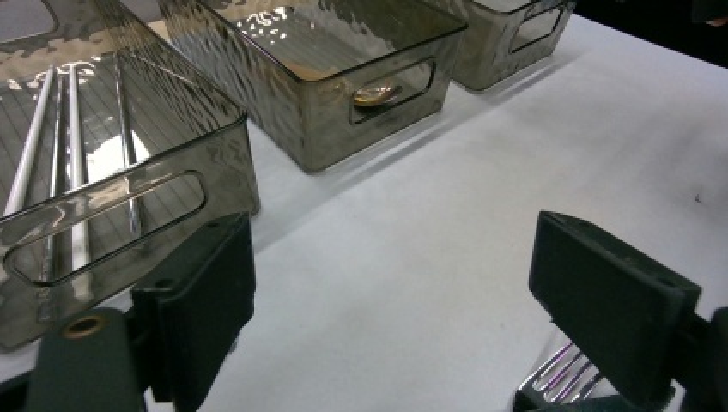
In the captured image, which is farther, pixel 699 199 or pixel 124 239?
pixel 699 199

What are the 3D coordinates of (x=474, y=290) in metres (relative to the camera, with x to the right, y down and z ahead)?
(0.066, 0.050, 0.221)

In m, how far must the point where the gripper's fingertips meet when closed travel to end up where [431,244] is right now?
0.13

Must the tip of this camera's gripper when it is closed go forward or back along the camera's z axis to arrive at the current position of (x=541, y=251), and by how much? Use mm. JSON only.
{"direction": "back", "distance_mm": 22}

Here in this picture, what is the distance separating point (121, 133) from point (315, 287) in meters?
0.20

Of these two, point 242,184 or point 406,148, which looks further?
point 406,148

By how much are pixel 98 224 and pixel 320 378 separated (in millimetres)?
166

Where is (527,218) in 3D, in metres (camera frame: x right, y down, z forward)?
(0.115, 0.009, 0.261)

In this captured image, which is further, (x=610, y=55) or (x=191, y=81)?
(x=610, y=55)

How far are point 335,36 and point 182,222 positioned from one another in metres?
0.29

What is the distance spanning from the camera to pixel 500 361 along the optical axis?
0.638ft

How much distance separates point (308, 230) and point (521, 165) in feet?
0.58

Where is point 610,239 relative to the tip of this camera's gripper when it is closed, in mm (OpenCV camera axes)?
(42, -1, -35)

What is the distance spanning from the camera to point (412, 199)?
265mm

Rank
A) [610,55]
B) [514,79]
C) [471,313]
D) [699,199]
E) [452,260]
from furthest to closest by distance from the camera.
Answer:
[610,55] → [514,79] → [699,199] → [452,260] → [471,313]

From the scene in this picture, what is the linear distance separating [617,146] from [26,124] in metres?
0.48

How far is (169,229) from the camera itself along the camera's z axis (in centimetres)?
19.8

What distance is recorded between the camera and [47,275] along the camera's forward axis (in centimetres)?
19.8

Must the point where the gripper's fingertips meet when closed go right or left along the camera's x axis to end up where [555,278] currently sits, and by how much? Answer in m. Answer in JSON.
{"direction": "right", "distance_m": 0.035}

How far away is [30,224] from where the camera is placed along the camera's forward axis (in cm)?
14.6

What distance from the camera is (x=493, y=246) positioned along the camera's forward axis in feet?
0.80

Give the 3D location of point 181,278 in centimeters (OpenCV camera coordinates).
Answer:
(-3.2, 1.3, 6.5)

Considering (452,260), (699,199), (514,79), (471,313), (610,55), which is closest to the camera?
(471,313)

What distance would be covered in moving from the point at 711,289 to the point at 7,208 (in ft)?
1.44

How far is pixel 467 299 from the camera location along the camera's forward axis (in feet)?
0.71

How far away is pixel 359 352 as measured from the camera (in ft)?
0.63

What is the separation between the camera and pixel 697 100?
388mm
